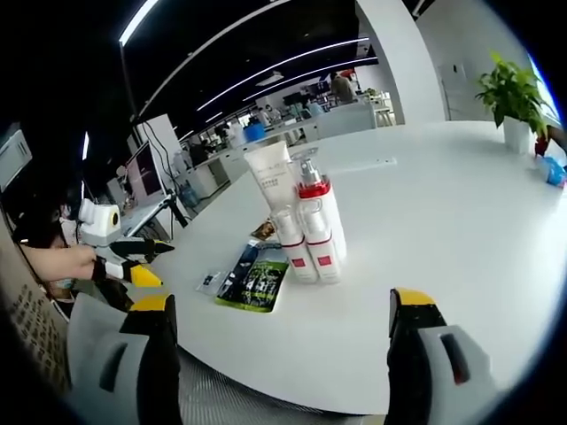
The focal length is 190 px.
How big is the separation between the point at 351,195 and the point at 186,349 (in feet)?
1.474

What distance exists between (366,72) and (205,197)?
5.454m

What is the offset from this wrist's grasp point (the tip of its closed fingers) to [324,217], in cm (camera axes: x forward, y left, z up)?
(6.3, -3.3, 5.0)

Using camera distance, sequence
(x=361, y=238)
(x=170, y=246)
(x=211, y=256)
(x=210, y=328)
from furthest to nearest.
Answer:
(x=211, y=256) > (x=170, y=246) > (x=361, y=238) > (x=210, y=328)

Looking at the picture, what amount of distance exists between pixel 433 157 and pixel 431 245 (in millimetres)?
376

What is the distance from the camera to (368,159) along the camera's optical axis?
21.69 inches

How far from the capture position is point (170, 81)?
7.901 feet

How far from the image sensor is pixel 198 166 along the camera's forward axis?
3251 millimetres

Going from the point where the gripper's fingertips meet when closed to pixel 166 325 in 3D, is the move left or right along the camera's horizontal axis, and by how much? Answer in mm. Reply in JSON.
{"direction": "left", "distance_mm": 67}

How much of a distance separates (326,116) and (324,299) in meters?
1.241

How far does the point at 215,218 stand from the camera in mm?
603

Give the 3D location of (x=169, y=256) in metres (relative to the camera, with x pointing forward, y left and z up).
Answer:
(0.493, 0.349, -0.138)

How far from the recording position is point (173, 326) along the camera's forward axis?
2.93 inches

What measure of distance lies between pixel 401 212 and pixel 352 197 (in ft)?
0.418

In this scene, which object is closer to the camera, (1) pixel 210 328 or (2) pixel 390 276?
(2) pixel 390 276

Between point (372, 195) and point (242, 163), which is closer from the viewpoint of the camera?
point (372, 195)

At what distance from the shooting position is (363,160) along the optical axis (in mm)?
559

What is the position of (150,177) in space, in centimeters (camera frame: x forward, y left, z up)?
(59.9, 52.4, 13.7)

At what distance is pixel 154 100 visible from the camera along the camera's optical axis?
272.5 cm

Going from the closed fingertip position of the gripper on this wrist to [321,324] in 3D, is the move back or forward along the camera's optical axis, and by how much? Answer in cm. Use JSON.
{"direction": "forward", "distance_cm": 6.1}

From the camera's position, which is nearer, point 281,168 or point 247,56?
point 281,168

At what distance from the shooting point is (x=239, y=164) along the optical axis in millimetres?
2905

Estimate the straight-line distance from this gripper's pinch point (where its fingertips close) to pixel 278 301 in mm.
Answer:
136

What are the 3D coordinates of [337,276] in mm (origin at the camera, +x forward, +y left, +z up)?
(228, -72, -85)

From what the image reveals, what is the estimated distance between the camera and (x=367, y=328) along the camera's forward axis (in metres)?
0.161

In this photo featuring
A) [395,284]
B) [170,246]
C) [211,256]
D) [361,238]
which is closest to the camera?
[395,284]

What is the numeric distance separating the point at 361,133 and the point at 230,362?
42.80 inches
